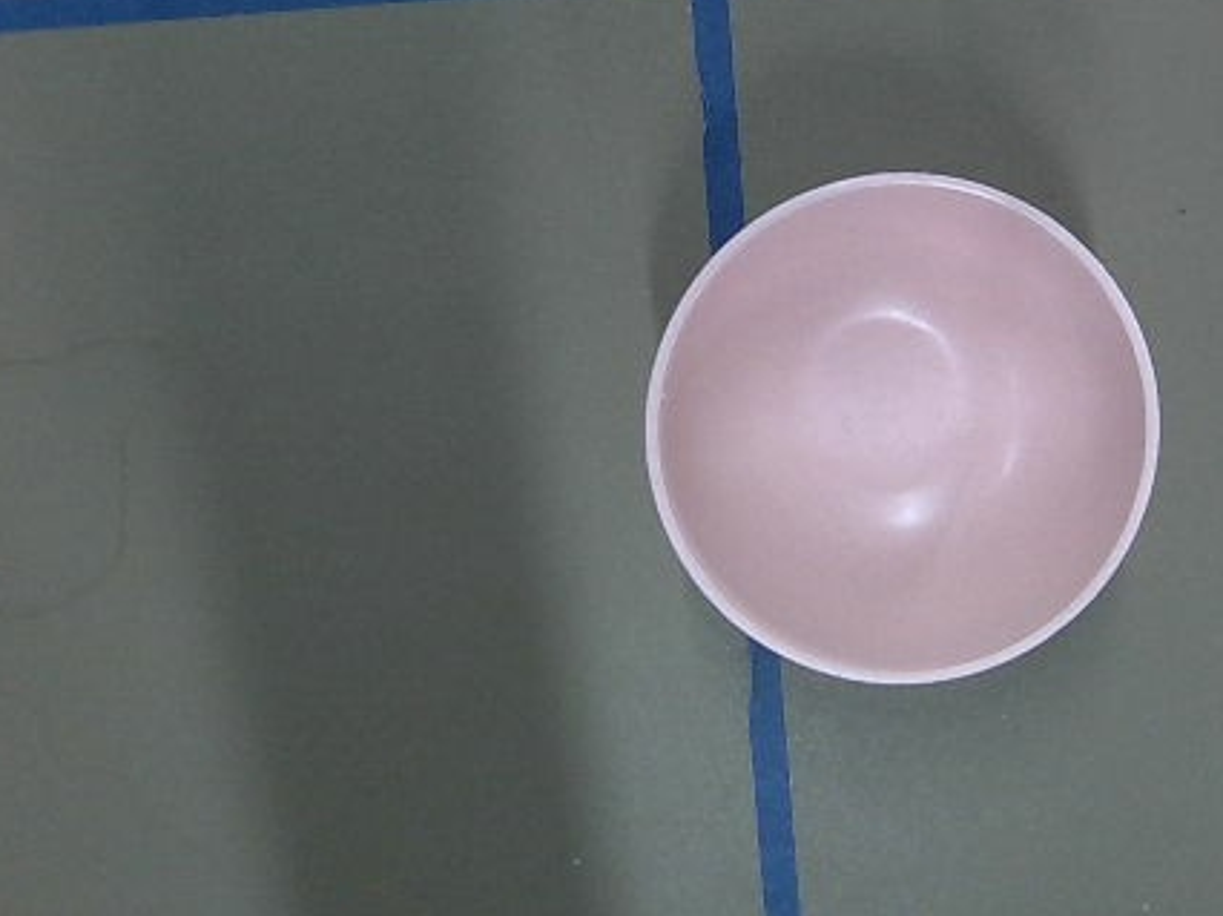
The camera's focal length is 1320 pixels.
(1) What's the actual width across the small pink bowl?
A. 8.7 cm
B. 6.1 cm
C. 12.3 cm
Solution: C
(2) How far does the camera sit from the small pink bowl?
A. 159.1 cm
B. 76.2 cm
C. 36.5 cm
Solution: C
